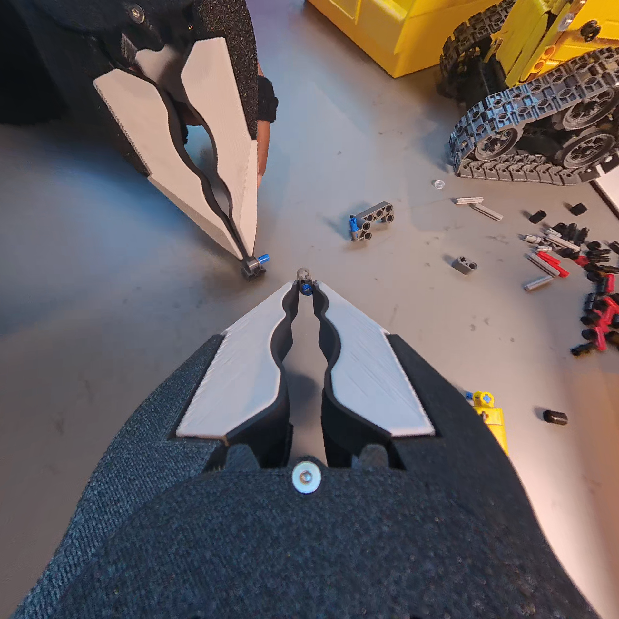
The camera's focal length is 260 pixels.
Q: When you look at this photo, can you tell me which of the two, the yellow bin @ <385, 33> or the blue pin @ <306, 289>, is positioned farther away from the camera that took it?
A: the yellow bin
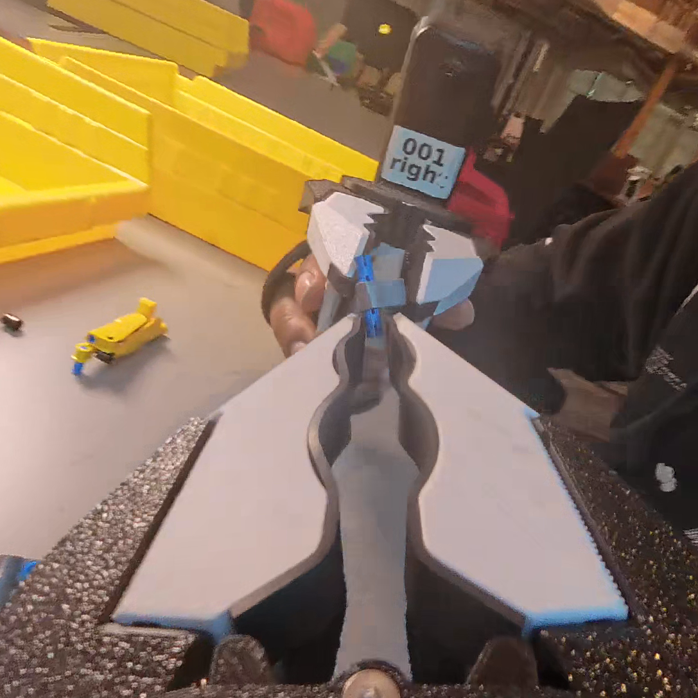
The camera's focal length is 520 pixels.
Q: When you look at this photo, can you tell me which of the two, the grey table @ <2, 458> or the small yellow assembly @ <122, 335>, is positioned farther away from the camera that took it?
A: the small yellow assembly
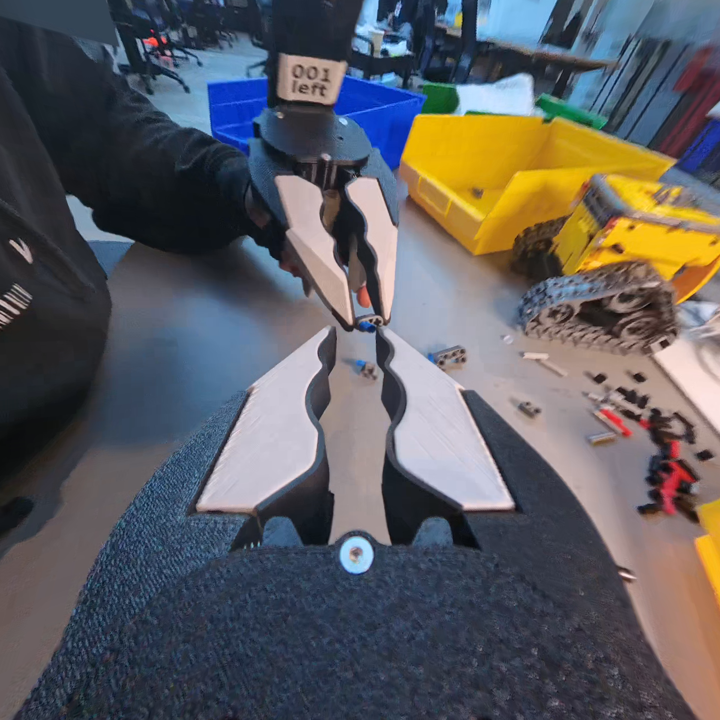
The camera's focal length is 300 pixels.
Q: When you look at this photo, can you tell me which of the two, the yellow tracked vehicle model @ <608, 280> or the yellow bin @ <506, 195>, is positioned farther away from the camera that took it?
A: the yellow bin
